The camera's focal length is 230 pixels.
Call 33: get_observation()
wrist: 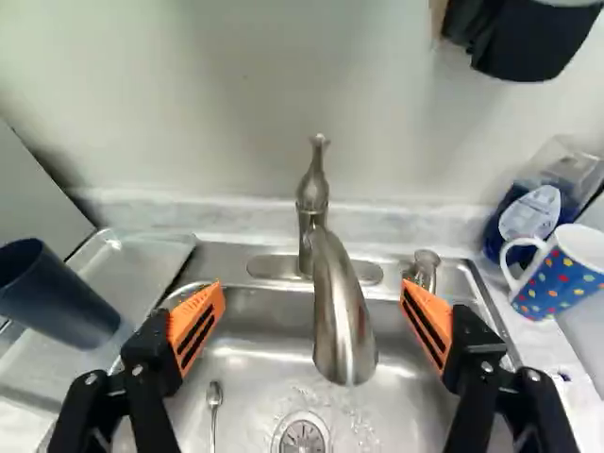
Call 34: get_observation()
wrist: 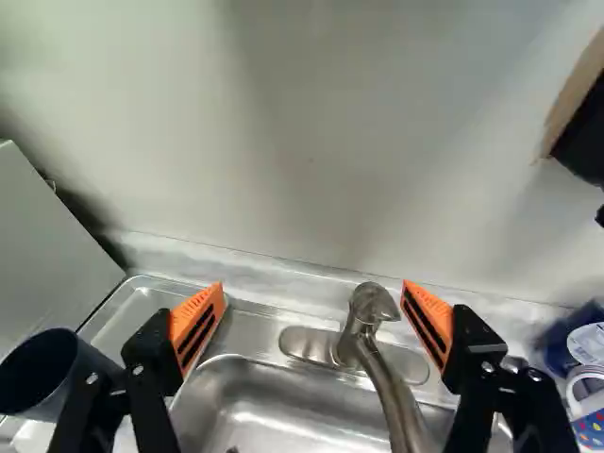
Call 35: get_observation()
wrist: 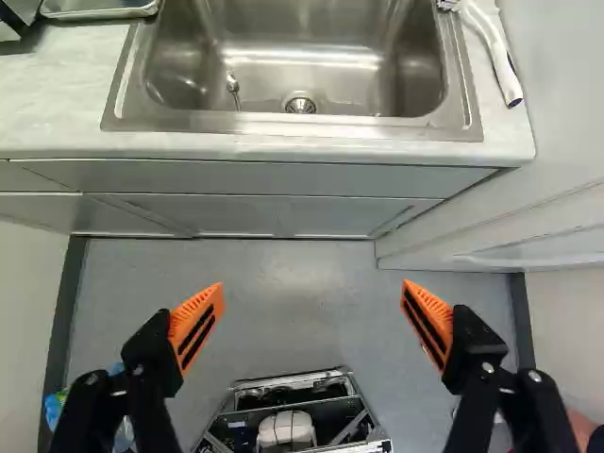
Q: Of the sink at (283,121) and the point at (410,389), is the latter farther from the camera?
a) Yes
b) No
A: a) Yes
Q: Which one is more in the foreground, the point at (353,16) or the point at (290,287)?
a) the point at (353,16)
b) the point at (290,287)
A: a) the point at (353,16)
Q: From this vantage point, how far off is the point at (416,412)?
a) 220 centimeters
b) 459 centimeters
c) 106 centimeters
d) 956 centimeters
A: c) 106 centimeters
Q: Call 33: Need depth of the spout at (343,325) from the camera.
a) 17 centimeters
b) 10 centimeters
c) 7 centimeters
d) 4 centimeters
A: a) 17 centimeters
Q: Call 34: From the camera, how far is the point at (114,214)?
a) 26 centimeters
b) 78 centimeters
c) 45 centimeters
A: c) 45 centimeters
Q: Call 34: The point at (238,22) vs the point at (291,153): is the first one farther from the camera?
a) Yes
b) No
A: b) No
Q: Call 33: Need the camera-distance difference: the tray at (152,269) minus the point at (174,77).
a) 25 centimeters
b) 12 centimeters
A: b) 12 centimeters
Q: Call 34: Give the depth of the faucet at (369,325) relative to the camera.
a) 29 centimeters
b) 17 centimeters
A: a) 29 centimeters
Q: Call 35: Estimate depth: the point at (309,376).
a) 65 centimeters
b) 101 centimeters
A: b) 101 centimeters
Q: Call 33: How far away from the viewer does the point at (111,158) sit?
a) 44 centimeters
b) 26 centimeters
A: a) 44 centimeters
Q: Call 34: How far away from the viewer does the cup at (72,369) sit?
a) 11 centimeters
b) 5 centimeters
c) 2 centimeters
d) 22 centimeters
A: d) 22 centimeters
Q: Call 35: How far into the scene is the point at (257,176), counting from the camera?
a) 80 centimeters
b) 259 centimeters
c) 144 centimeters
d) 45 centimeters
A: d) 45 centimeters
